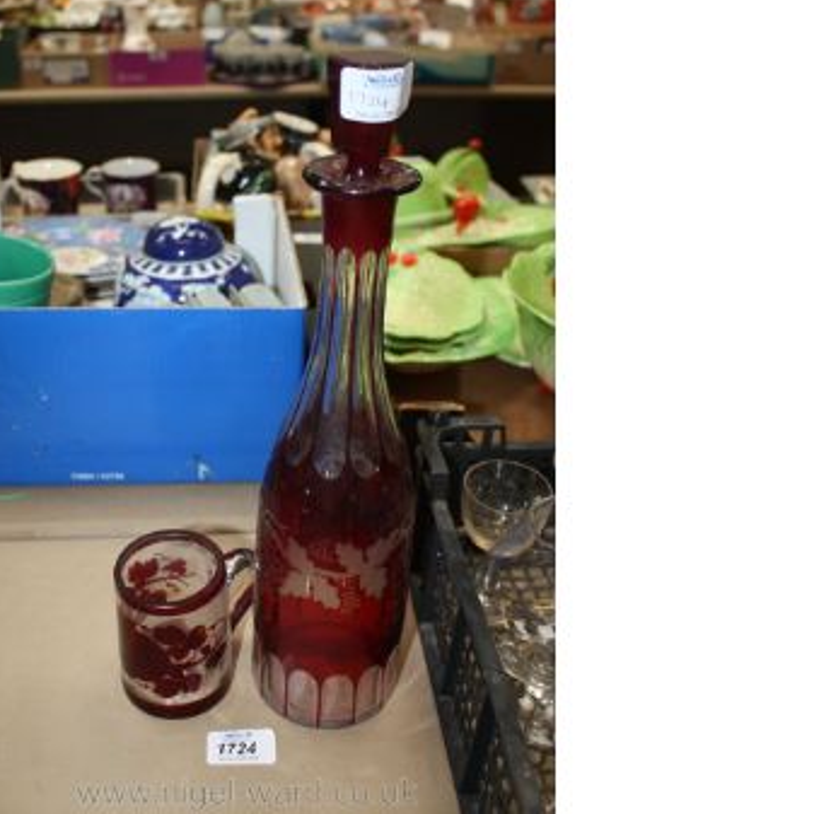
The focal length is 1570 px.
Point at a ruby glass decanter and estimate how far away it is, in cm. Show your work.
Position in the image: (341, 440)
Edge pixels: (322, 725), (370, 59)
Size in the image = √((370 − 322)² + (725 − 59)²) = 668 px
Real size ≈ 36.0 cm
Depth = focal length × real size / size in the image = 1570 × 36.0 / 668 = 84.6 cm
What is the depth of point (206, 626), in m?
0.86
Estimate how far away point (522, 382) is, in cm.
117.1
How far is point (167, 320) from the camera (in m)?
0.98
